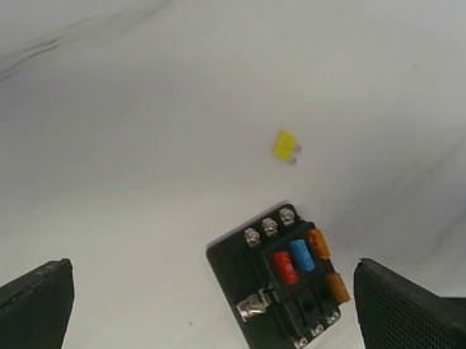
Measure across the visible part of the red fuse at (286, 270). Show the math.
Actual size ≈ 2.0 cm
Endpoints: (279, 252), (292, 284)
Size in pixels = √((292 - 279)² + (284 - 252)²) = 35 px
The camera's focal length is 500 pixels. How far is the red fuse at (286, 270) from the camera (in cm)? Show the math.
Depth = focal length · actual size / size in pixels = 500 · 2.0 / 35 = 28.6 cm
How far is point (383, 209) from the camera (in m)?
0.373
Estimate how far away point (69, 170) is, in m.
0.266
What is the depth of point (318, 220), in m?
0.342
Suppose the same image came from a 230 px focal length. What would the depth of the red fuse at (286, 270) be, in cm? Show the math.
Depth = focal length · actual size / size in pixels = 230 · 2.0 / 35 = 13.1 cm
